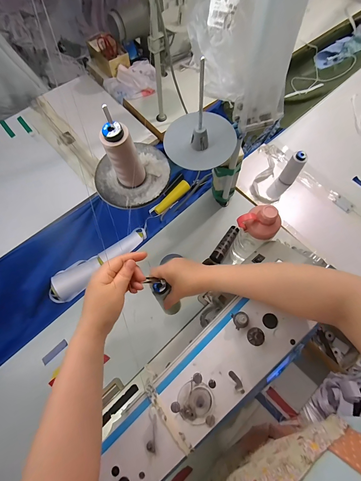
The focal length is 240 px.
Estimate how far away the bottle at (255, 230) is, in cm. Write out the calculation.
Endpoints: (229, 252), (278, 213)
True size ~ 14.7 cm
Apparent size = sqrt((278 - 229)**2 + (252 - 213)**2) = 63 px
Depth = focal length * true size / apparent size = 240 * 14.7 / 63 = 56.0 cm
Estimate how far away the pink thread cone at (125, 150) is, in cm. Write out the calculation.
Endpoints: (114, 121), (142, 183)
True size ~ 9.9 cm
Apparent size = sqrt((142 - 114)**2 + (183 - 121)**2) = 68 px
Depth = focal length * true size / apparent size = 240 * 9.9 / 68 = 34.9 cm
